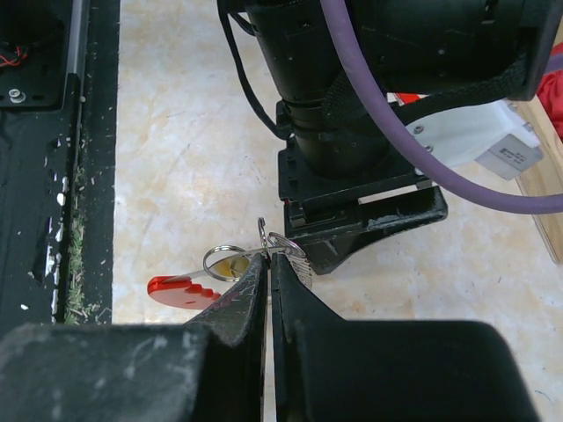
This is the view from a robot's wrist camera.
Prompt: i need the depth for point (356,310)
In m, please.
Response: 0.307 m

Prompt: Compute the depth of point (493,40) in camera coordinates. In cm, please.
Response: 11.1 cm

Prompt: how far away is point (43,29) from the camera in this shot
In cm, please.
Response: 34.9 cm

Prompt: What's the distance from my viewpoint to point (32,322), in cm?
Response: 26.8 cm

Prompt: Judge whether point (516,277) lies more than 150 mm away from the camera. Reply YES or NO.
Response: YES

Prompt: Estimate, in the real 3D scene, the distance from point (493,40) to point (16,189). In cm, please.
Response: 36.4 cm

